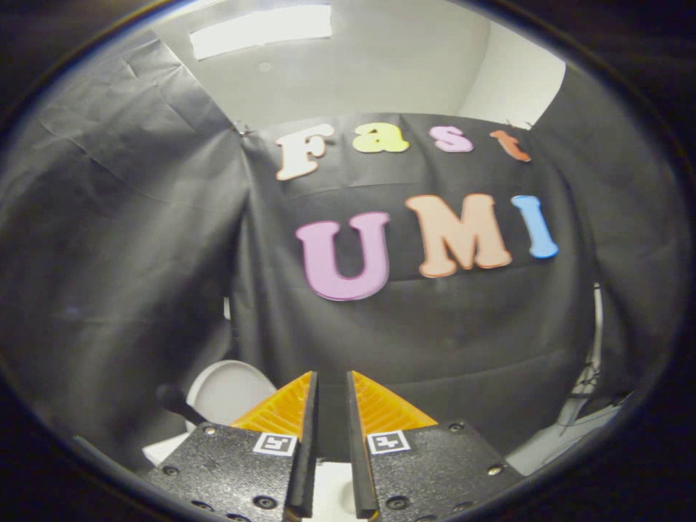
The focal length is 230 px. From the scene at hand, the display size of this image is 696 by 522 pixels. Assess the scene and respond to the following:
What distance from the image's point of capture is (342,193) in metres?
0.754

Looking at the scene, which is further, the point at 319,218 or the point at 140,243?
the point at 319,218

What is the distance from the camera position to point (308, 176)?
2.609ft

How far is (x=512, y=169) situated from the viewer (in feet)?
2.362

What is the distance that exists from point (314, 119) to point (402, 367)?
1150 mm

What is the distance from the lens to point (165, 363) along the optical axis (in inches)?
15.40

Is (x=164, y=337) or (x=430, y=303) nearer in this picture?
(x=164, y=337)

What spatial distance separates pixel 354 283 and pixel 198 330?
0.491 metres

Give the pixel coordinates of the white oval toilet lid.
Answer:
(229, 391)

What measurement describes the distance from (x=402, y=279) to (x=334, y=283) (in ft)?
0.641

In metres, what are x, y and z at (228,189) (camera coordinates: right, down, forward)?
(-0.448, -0.315, 0.764)

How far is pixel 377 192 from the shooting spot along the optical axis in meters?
0.741

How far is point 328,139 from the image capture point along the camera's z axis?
83.5 centimetres

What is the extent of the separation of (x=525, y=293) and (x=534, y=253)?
0.564 feet

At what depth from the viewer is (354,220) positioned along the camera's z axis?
0.719 metres

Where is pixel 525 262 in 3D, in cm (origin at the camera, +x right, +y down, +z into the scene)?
(60.1, 0.2, 61.6)

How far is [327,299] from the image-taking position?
659mm

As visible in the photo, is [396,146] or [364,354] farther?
[396,146]
